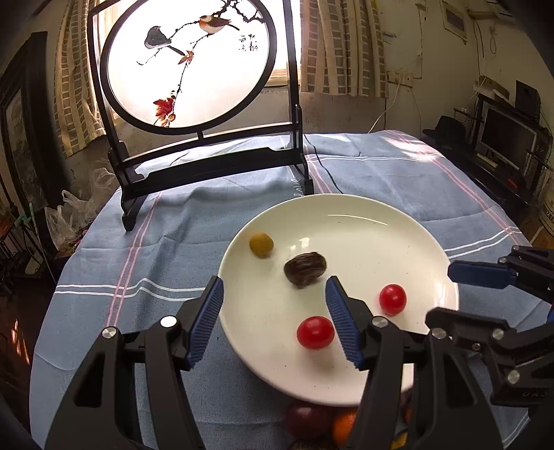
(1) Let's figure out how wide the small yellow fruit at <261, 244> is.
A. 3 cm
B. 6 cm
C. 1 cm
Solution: A
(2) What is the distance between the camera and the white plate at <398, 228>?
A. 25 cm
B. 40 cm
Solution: A
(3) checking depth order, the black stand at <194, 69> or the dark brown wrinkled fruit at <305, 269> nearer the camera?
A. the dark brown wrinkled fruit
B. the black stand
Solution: A
